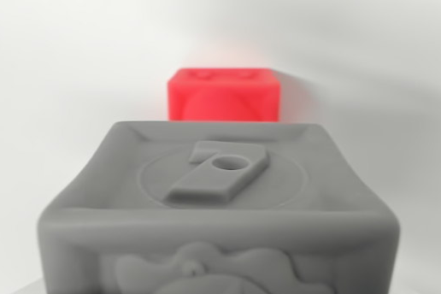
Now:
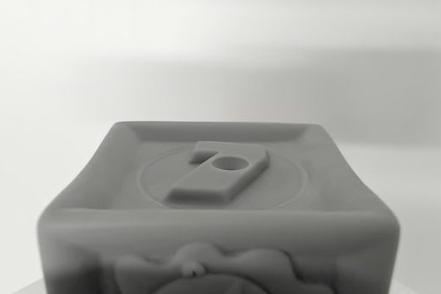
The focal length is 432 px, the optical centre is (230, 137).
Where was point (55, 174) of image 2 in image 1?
[7, 16]
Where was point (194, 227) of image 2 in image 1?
moved
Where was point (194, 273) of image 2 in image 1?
moved
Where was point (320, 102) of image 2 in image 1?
[320, 15]
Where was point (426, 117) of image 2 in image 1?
[422, 63]
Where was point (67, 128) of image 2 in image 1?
out of view
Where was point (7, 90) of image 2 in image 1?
out of view
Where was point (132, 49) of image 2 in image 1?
out of view
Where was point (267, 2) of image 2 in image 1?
out of view
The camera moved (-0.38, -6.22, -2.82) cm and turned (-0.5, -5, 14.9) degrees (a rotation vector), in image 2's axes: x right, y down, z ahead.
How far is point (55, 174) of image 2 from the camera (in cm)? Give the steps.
Match in image 1: (7, 16)
Lens distortion: small
Corrected for the turn = (7, 16) rotated by (0.5, 5, -14.9) degrees = (29, 71)
Parallax in y = 71 − 174 = -103 px
Pixels from centre = 71 − 137 = -66 px
Depth = (focal length × move down − pixels from centre × move ahead) / parallax = (432 × (-6.22) − (-66) × (-2.82)) / (-103) = (-2687.04 − 186.12) / (-103) = -2873.16 / (-103) = 27.9 cm
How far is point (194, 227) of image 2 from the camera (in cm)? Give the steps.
Match in image 1: it moved, so can't triangulate
Depth ≈ 6.8 cm
